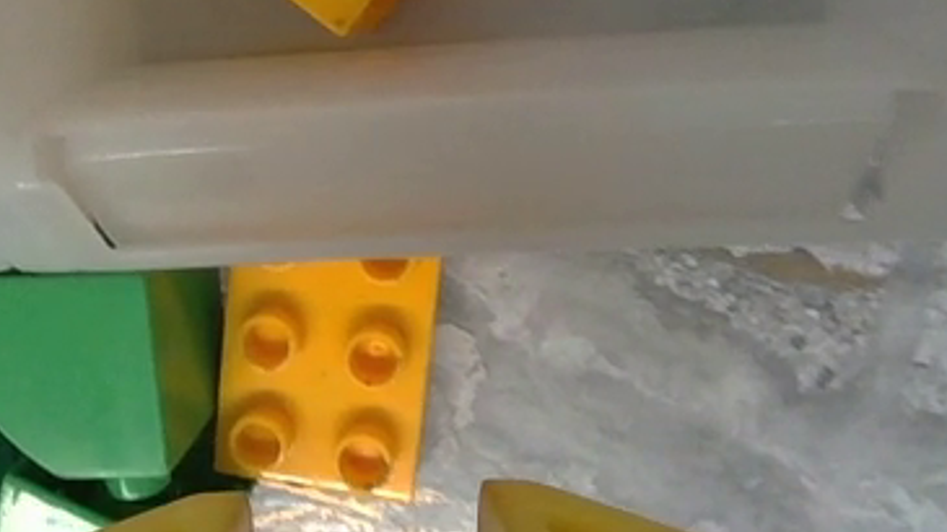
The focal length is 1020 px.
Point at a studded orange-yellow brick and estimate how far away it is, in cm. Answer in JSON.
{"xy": [328, 372], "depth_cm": 15.2}
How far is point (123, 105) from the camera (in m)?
0.118
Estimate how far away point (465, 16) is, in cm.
14.9
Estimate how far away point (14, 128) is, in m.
0.112
